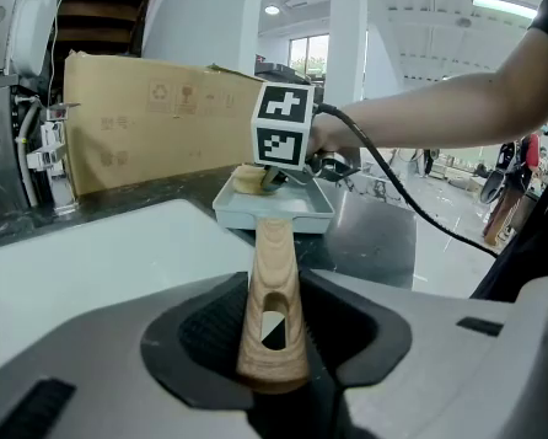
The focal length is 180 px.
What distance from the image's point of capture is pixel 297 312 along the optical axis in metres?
0.102

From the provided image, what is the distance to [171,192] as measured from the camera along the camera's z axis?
338 millimetres

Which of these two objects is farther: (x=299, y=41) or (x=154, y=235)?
(x=299, y=41)

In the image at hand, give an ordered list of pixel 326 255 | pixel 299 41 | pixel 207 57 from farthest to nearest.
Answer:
pixel 299 41 > pixel 207 57 > pixel 326 255

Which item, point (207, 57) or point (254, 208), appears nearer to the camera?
point (254, 208)

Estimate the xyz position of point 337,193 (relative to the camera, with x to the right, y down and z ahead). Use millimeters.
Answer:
(143, -55, 405)

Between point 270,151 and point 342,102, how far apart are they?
1288 mm

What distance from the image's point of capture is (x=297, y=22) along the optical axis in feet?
8.947

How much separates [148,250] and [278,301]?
19.0 centimetres

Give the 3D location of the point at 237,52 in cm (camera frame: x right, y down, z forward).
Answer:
(-15.3, -69.0, 57.2)

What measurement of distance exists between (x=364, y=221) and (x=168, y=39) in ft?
5.629

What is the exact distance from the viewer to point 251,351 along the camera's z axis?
0.086 meters

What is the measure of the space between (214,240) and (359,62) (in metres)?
1.514

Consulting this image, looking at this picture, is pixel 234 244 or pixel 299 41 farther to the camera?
pixel 299 41

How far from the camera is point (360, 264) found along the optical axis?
0.208 meters

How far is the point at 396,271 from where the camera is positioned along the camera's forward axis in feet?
0.653

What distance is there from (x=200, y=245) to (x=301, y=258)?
0.418 ft

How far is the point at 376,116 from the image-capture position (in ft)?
0.606

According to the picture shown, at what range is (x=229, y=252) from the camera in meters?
0.229

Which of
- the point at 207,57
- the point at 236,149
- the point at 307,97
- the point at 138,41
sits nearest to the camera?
the point at 307,97

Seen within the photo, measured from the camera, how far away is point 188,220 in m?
0.278

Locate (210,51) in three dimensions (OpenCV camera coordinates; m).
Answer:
(-0.321, -0.824, 0.657)

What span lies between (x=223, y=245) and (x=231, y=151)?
14.66 inches
